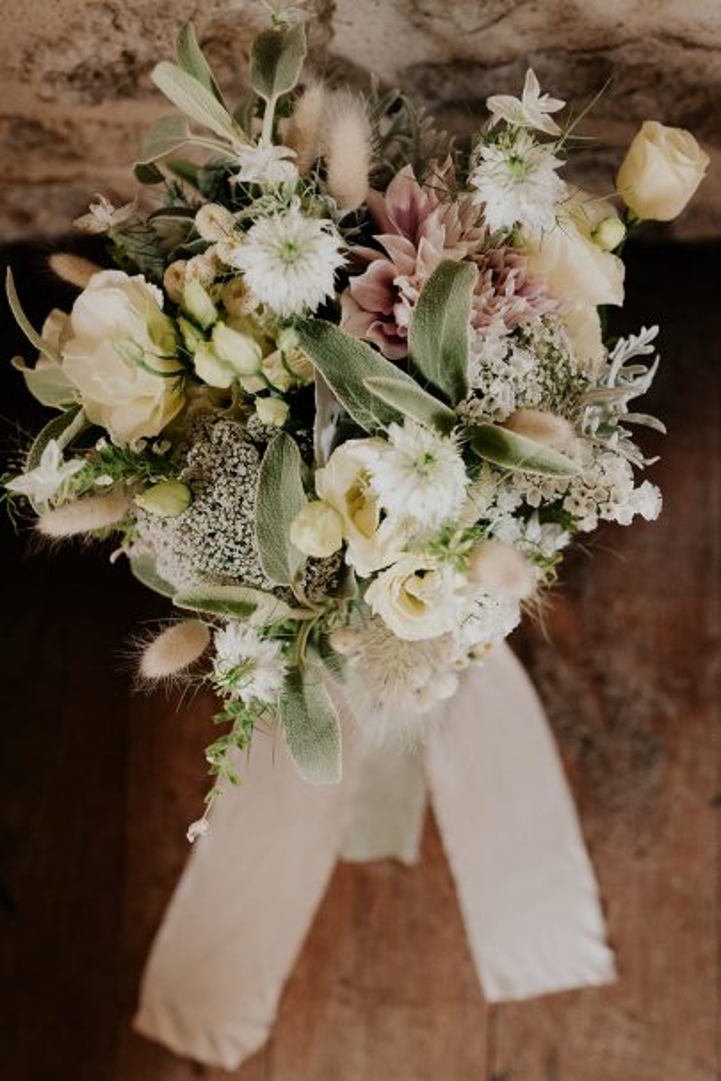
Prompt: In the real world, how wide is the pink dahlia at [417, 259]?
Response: About 8.7 cm.

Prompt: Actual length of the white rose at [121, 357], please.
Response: About 7.2 cm.

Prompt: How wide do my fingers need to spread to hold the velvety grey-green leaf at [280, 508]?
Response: About 1.9 cm.

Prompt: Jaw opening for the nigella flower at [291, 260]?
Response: About 4.5 cm.

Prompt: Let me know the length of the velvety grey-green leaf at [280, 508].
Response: About 6.4 cm.

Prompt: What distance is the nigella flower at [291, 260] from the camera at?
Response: About 67.2 cm.

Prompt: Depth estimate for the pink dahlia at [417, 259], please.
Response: About 71.1 cm.

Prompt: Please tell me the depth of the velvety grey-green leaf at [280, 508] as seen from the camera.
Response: About 71.3 cm.

